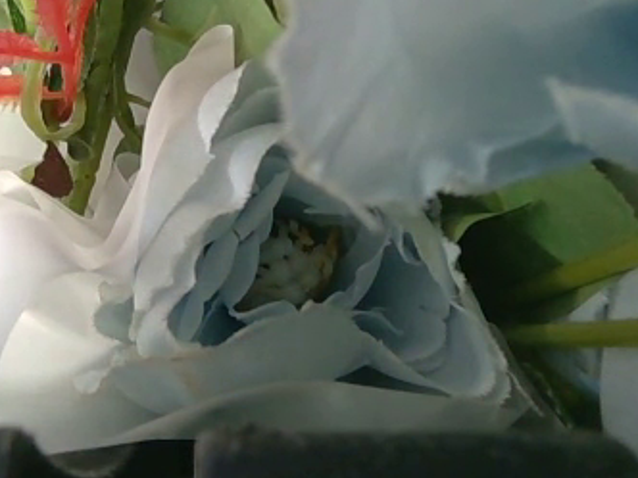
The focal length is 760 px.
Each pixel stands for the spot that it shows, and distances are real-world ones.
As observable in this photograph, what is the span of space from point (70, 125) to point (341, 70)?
0.05 metres

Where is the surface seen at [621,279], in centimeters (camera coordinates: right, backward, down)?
(3.2, -8.3, 0.4)

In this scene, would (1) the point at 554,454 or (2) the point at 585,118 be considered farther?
(2) the point at 585,118

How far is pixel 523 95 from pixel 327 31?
16mm

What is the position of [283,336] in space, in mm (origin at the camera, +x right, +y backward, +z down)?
(-4, -85, 11)

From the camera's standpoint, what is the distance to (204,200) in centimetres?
7.9

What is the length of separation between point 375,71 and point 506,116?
11 millimetres

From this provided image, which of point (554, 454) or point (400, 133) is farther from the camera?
point (400, 133)

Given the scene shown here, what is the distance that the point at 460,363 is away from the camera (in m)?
0.09

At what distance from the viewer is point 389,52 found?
0.06 meters

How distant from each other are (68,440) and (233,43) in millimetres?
47

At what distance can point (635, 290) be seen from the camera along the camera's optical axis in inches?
3.20

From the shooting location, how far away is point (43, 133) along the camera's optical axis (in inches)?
3.65

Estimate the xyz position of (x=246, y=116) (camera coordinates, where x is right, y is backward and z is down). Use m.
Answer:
(-0.008, -0.080, -0.013)

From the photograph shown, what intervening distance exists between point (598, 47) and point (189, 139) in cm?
4.2

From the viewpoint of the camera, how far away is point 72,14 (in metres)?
0.08

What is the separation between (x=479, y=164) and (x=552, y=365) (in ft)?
0.13

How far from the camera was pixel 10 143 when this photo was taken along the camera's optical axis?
0.332 ft

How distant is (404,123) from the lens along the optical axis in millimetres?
60

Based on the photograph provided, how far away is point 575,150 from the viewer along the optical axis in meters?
0.06
